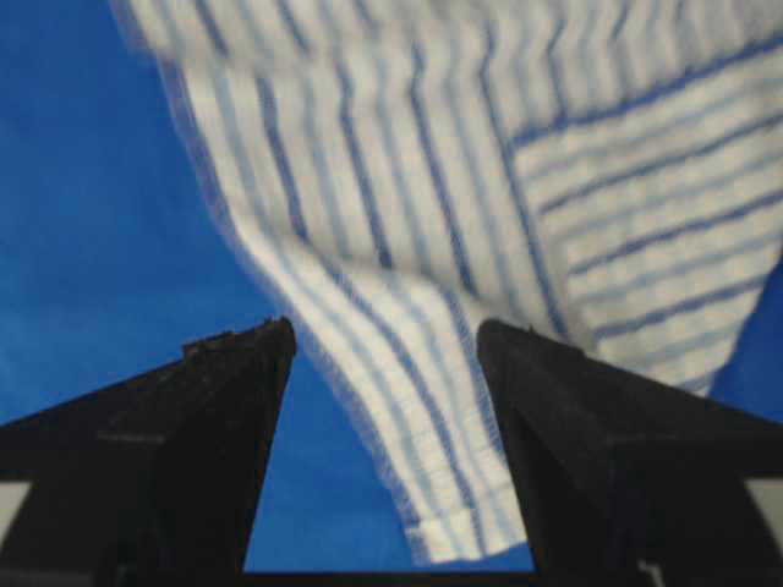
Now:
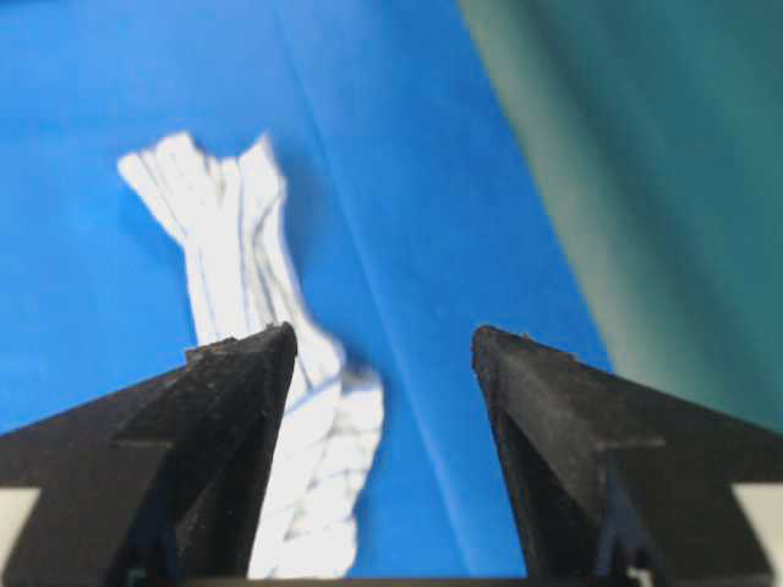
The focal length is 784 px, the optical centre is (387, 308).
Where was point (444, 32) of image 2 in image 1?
out of view
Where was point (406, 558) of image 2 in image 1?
hidden
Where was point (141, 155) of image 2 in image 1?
out of view
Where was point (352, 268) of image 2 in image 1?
out of view
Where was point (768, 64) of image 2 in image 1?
out of view
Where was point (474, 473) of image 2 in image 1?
out of view
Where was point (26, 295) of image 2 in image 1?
out of view
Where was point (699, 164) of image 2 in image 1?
out of view
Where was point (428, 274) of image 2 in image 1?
out of view
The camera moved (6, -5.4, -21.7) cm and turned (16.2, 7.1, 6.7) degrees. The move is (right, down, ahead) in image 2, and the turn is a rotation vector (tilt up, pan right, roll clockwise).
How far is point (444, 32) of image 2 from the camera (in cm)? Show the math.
In image 1: out of view, so can't triangulate
Depth by eye ≈ 61.2 cm
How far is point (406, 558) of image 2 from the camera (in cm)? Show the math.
In image 1: hidden, so can't triangulate
Depth by eye ≈ 49.0 cm
